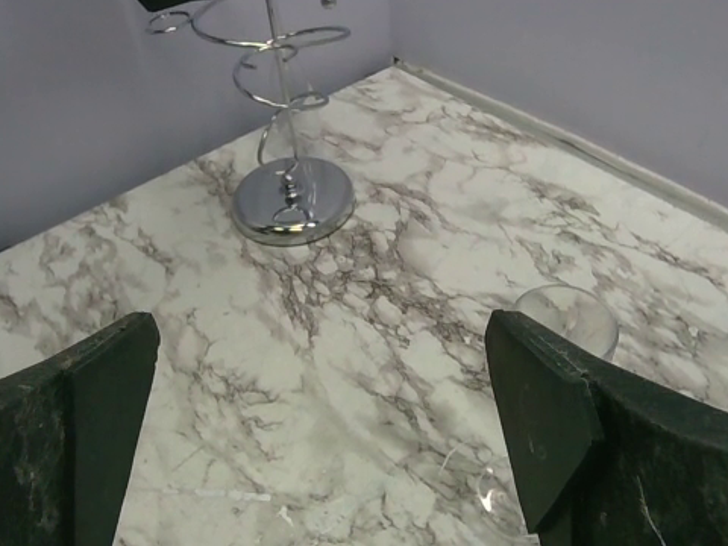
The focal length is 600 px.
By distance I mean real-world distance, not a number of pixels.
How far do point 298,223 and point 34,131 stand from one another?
1.109 ft

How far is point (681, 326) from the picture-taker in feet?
1.81

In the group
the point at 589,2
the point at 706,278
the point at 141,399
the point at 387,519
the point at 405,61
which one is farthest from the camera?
the point at 405,61

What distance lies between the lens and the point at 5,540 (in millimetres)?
81

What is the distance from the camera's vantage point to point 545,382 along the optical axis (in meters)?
0.11

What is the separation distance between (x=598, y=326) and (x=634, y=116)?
0.949 feet

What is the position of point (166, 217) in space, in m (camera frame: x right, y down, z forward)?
(-0.241, -0.067, 0.718)

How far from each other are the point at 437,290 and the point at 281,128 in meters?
0.38

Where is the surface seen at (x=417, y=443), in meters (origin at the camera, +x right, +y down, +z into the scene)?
(0.044, 0.139, 0.493)

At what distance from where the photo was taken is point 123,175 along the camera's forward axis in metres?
0.79

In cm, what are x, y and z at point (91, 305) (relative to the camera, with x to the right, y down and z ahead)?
(-28.9, 3.5, 62.6)

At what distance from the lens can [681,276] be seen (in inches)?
23.38

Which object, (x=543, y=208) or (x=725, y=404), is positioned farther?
(x=543, y=208)

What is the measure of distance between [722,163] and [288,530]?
57.4cm

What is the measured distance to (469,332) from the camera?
566 mm

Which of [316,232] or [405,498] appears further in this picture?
[316,232]

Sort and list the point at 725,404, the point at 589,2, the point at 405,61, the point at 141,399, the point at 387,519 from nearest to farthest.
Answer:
1. the point at 141,399
2. the point at 387,519
3. the point at 725,404
4. the point at 589,2
5. the point at 405,61

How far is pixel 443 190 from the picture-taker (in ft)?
2.34

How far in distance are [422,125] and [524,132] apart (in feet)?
0.44

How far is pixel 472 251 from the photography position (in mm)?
640

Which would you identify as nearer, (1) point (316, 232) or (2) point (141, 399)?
(2) point (141, 399)

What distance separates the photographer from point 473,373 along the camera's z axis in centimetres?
53.4

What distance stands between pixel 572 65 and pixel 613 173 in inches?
5.61
